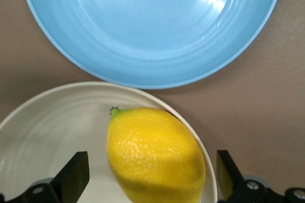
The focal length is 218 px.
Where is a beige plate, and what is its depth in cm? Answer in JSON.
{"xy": [37, 133], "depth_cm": 18.9}
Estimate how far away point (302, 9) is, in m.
0.186
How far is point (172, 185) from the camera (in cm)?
14.3
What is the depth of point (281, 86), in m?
0.192
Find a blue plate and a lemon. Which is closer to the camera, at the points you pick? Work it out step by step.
Blue plate: pixel (149, 7), depth ≈ 18.4 cm
Lemon: pixel (155, 160), depth ≈ 14.4 cm
Depths: 14.4 < 18.4
Closer: lemon
